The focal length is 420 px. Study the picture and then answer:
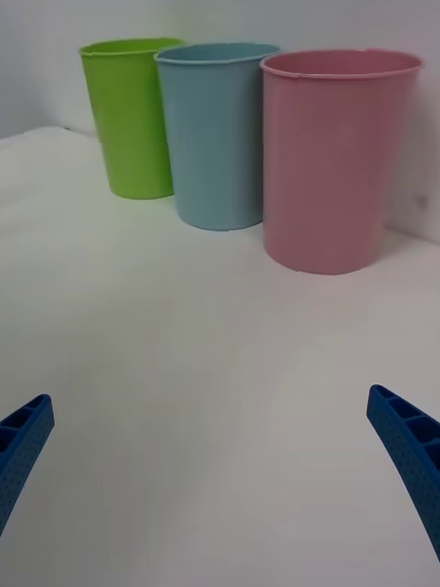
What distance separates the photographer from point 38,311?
0.47m

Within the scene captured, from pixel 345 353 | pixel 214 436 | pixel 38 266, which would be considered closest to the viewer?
pixel 214 436

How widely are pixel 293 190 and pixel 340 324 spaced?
0.15 meters

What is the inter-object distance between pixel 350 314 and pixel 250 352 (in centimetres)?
12.0

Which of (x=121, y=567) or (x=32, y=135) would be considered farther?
(x=32, y=135)

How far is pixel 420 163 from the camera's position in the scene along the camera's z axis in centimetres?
53.0

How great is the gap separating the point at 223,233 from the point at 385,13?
32.3 centimetres

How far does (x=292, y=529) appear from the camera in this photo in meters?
0.28

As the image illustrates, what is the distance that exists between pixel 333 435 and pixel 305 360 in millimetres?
83

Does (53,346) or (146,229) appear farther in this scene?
(146,229)

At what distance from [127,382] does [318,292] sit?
0.23 m

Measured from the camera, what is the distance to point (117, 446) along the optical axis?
334mm

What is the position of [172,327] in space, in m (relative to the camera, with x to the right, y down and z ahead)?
(-0.050, 0.036, 0.444)

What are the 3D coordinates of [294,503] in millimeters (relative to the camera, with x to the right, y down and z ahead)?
(52, 145, 295)

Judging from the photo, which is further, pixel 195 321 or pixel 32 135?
pixel 32 135

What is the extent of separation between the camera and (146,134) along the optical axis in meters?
0.64

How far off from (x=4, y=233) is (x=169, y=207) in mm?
254

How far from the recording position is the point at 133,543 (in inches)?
10.89

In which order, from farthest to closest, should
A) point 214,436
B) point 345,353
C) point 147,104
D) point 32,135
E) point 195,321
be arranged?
1. point 32,135
2. point 147,104
3. point 195,321
4. point 345,353
5. point 214,436

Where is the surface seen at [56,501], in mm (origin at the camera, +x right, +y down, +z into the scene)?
(-117, 149, 300)

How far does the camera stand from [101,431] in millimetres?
345

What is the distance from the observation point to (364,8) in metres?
0.48

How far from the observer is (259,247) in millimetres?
568
